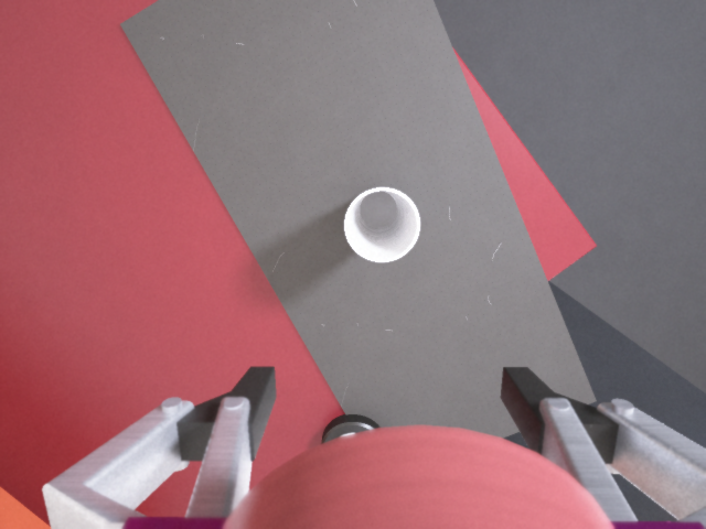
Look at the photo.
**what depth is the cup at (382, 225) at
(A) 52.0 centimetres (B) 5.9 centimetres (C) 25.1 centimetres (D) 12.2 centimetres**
A

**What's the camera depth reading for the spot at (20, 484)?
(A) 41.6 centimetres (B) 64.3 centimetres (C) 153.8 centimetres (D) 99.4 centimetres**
B

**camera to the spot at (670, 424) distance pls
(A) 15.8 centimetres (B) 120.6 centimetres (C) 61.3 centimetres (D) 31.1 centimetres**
C

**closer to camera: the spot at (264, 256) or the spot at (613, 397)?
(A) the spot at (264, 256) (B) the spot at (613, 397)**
A

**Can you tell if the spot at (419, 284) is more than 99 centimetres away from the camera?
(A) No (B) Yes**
A

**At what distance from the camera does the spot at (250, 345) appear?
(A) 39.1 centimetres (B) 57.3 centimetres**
B

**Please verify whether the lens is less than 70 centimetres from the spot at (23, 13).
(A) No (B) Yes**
B

